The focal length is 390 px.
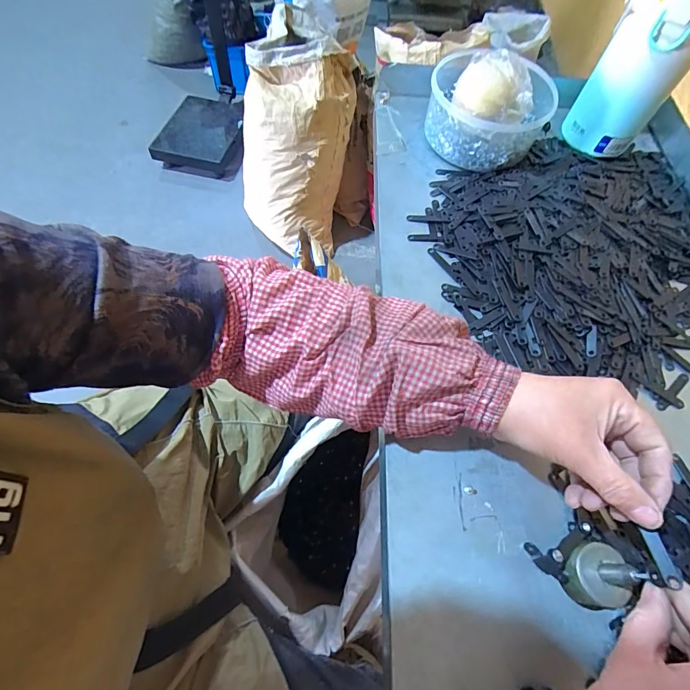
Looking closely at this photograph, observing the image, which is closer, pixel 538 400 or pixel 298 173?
pixel 538 400

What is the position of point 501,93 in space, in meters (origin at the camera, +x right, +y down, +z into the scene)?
(0.174, -0.280, 0.431)

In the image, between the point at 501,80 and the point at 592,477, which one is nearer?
the point at 592,477

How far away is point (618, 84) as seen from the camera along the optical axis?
0.454m

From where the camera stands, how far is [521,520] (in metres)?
0.305

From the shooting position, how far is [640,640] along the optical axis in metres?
0.214

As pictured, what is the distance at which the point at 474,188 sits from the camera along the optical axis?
47.1cm

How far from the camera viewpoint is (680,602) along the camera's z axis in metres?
0.224

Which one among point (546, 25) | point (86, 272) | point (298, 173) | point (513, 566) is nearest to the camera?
point (86, 272)

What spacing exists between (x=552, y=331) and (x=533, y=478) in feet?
0.463

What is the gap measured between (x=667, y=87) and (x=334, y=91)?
90.6cm

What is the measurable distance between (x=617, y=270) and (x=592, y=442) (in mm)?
252

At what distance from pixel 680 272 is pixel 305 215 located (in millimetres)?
1115

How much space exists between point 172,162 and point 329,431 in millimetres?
1506

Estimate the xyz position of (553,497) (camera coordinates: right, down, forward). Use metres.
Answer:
(0.170, 0.124, 0.316)

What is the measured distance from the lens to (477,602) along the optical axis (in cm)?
27.4

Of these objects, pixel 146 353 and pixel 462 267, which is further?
pixel 462 267

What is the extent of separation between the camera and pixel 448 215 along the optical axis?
0.451m

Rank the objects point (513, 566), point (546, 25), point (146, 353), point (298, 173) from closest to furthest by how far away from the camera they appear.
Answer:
point (146, 353), point (513, 566), point (298, 173), point (546, 25)

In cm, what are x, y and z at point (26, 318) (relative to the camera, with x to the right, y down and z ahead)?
(-16.4, -1.4, 19.9)

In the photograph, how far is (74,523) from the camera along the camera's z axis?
238mm

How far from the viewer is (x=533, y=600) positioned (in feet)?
0.910

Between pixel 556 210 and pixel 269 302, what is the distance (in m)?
0.349
